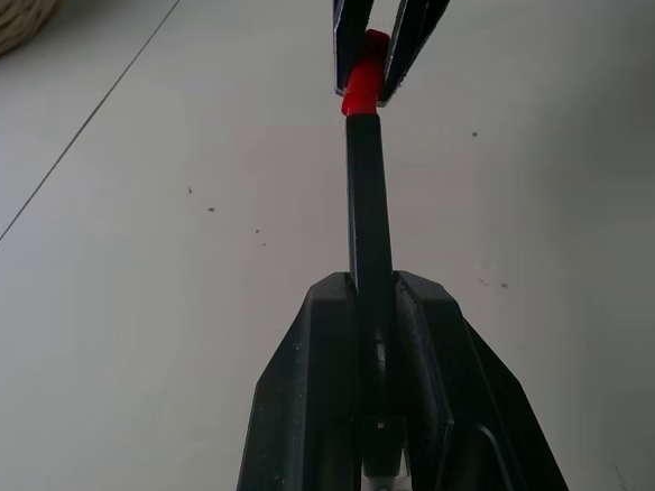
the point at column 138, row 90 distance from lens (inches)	10
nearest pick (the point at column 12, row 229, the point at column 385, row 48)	point at column 385, row 48
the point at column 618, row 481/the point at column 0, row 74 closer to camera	point at column 618, row 481
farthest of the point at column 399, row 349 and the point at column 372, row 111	point at column 372, row 111
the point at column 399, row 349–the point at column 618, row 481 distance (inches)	3
